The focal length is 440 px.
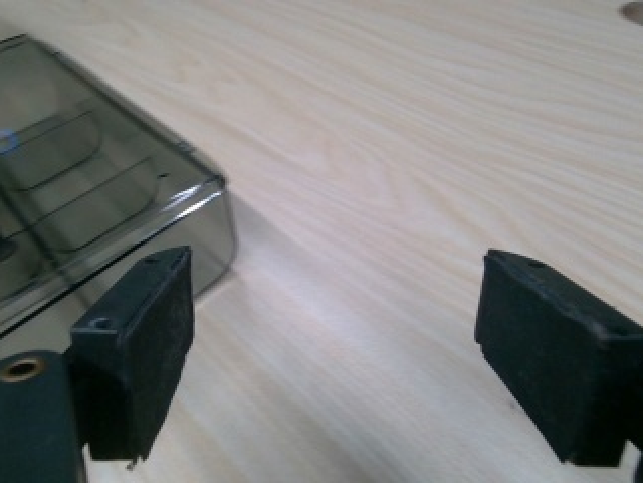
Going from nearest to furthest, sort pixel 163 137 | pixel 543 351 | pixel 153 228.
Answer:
pixel 543 351, pixel 153 228, pixel 163 137

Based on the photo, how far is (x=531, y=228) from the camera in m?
0.201

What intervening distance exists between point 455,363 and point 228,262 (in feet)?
0.315

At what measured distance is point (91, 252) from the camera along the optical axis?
13.2 centimetres

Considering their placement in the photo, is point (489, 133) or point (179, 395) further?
point (489, 133)

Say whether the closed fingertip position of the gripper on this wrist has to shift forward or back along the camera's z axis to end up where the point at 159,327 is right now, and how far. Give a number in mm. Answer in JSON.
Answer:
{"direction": "back", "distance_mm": 37}

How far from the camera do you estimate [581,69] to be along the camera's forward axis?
11.29 inches

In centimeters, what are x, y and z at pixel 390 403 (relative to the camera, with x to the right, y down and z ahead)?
(2.3, 5.5, 15.1)

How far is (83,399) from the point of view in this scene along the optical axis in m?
0.064

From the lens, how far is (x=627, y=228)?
7.88 inches

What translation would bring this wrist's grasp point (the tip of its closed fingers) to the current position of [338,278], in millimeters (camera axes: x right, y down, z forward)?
(6, 9, 72)

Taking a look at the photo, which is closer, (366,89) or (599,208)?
(599,208)

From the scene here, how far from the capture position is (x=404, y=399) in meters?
0.152

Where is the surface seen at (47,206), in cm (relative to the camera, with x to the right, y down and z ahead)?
(-14.1, -1.8, 21.4)

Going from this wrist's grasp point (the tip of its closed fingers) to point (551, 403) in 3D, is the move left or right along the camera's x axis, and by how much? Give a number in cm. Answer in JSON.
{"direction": "right", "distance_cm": 3.9}

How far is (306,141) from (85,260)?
0.473ft

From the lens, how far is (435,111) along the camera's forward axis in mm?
260

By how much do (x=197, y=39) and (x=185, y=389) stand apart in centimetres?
27.6

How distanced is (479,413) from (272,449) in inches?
2.74

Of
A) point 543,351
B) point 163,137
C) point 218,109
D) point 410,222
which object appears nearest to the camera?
point 543,351

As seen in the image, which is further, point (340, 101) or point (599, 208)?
point (340, 101)

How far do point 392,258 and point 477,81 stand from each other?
0.155 m

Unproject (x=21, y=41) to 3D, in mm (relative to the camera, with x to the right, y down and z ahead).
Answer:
(-165, -110, 227)

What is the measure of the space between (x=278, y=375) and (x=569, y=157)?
18.4cm

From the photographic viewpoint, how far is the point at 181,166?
0.166 m

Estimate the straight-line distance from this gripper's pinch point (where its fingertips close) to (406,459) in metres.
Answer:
0.073

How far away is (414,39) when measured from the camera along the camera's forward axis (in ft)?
1.046
